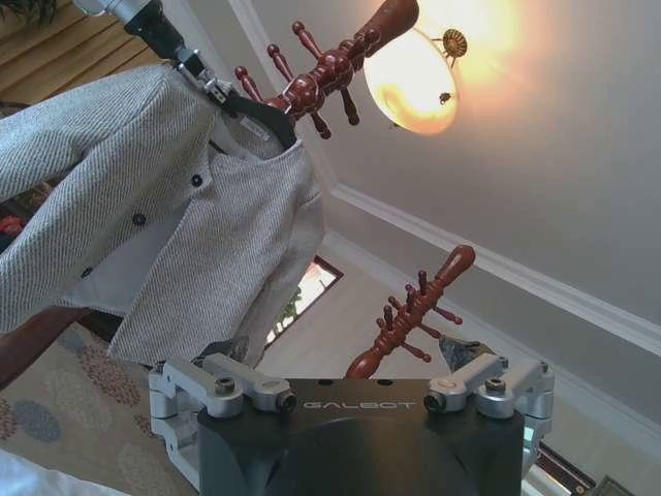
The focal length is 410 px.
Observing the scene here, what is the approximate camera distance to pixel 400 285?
4.62 m

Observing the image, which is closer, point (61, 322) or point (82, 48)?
point (61, 322)

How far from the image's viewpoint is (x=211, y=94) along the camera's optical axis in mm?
639

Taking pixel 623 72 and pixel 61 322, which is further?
pixel 623 72

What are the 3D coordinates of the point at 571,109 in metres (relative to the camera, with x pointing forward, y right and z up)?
(1.808, 1.108, 0.642)

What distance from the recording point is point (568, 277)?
264.9cm

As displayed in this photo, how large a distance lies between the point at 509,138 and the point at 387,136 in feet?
3.50

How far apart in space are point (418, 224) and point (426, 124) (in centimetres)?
178.0

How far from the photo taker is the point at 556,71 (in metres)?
1.74

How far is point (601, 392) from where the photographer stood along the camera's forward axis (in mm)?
3116

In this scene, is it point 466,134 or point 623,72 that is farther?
point 466,134

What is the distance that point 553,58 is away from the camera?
1.71 meters

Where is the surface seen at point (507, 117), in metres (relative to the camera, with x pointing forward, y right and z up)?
(2.102, 0.949, 0.701)

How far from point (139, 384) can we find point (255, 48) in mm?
2894

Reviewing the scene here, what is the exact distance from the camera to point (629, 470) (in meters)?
2.81

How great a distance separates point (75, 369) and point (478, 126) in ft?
9.26

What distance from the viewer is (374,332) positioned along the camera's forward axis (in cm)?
434.8
